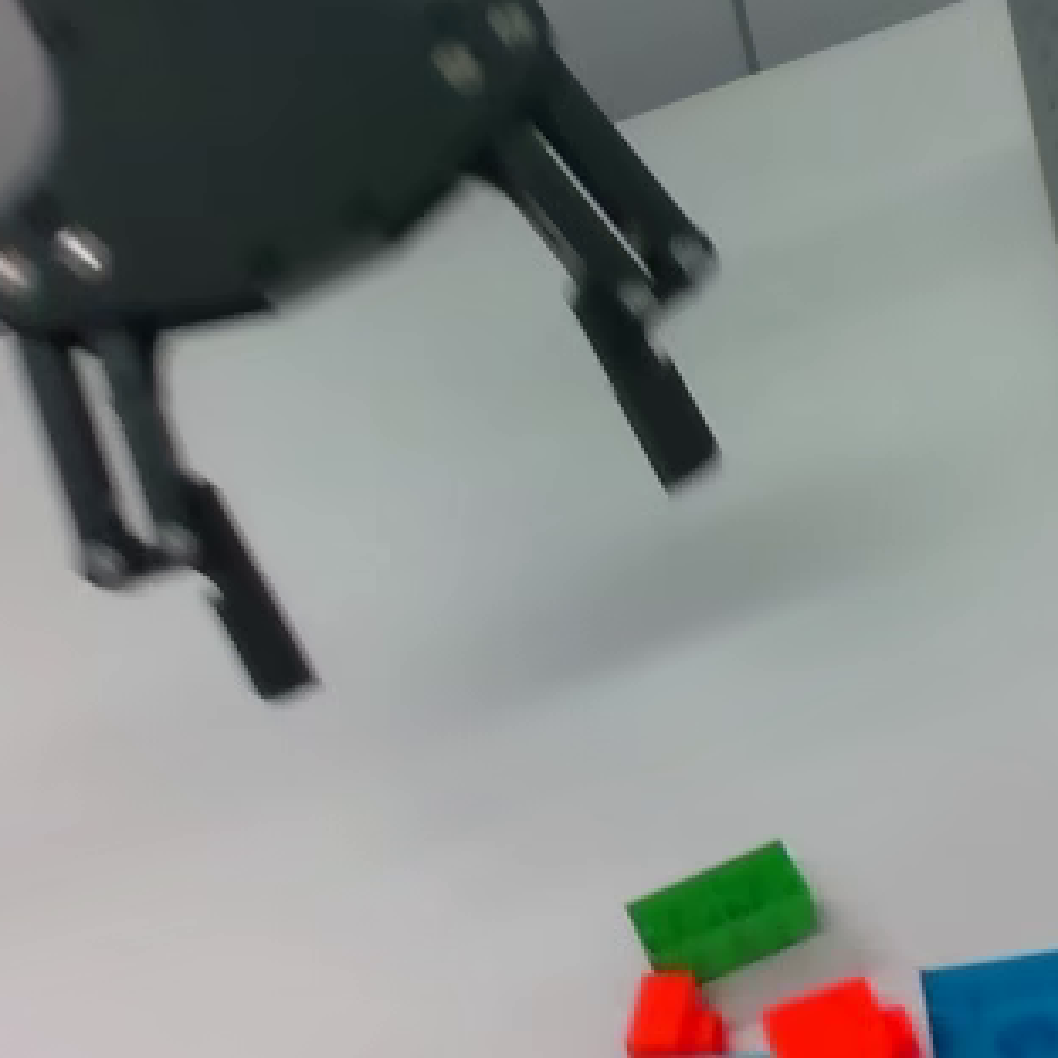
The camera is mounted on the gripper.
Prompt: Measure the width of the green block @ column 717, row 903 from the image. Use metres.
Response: ~0.018 metres

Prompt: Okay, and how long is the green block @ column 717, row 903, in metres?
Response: ~0.031 metres

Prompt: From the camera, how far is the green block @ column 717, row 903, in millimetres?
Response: ~370 millimetres

